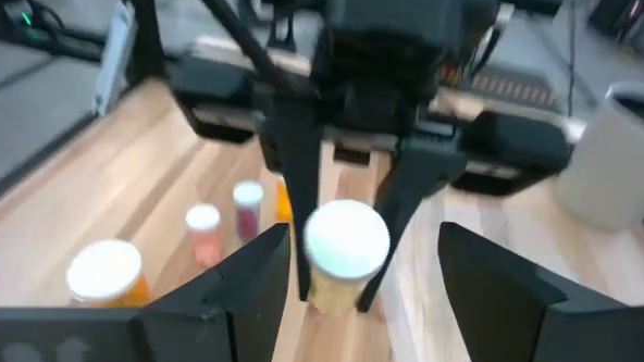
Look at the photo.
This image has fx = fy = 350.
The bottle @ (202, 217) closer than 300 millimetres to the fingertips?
yes
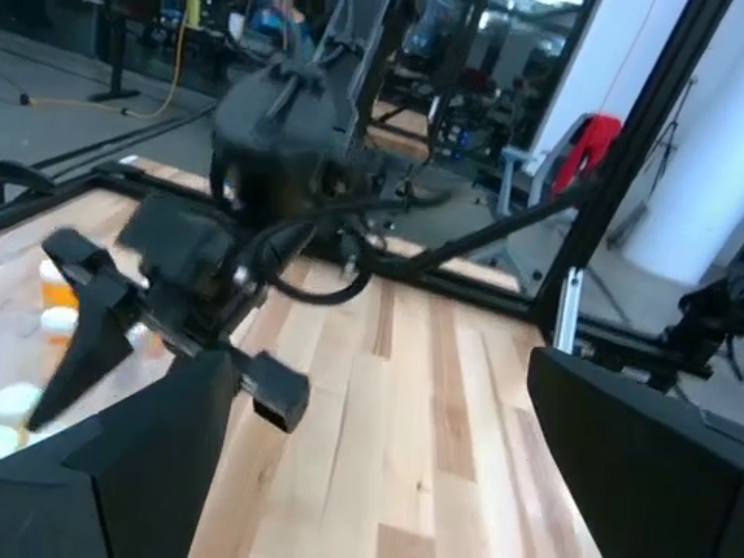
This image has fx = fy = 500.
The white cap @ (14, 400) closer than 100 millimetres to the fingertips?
no
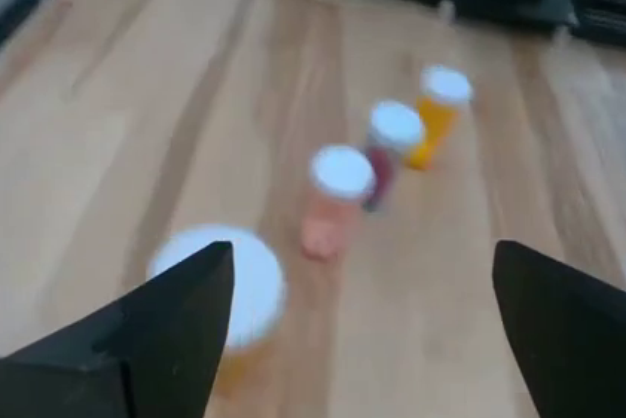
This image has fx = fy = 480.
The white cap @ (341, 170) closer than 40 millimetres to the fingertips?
no
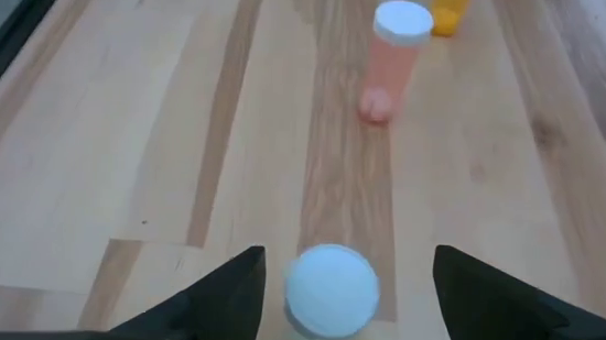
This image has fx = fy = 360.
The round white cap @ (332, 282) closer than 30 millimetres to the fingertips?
yes
